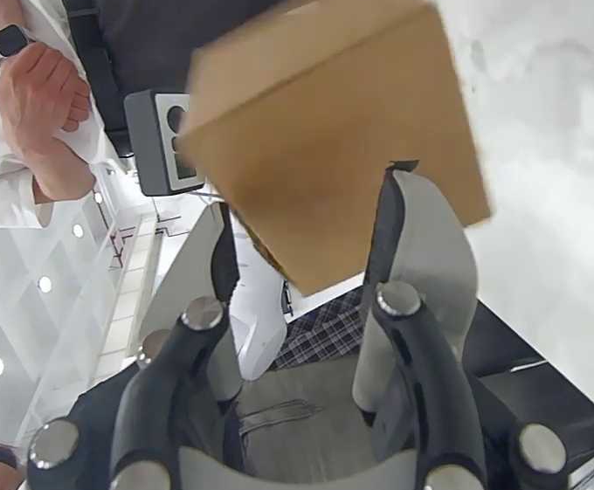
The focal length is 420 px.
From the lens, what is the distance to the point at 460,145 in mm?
148

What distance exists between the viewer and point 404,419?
7.5cm

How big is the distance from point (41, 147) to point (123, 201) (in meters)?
6.01

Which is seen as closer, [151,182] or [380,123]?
[380,123]

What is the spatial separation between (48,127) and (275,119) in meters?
0.47

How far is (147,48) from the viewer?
0.58 meters

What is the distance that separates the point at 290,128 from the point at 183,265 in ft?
0.20

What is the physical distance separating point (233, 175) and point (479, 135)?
0.34m

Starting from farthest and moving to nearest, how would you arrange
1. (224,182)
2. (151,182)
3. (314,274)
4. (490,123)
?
(490,123), (151,182), (314,274), (224,182)

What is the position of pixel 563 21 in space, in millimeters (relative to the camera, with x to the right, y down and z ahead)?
(186, -156, 262)

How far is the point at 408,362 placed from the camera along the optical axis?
7.8 cm

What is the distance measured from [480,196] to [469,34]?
282 mm

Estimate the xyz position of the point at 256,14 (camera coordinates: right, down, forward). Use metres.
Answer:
(-0.065, -0.344, 0.590)

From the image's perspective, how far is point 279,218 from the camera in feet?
0.51

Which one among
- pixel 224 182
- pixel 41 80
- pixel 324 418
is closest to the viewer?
pixel 224 182

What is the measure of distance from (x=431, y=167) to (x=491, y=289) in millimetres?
381

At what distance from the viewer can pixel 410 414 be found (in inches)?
2.90

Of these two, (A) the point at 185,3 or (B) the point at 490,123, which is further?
(A) the point at 185,3

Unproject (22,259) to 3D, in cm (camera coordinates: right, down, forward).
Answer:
(-316.9, 16.8, 483.7)

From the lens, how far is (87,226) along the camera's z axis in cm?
578.1

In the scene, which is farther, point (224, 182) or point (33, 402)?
point (33, 402)

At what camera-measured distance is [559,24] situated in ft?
0.87

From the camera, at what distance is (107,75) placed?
57.9cm
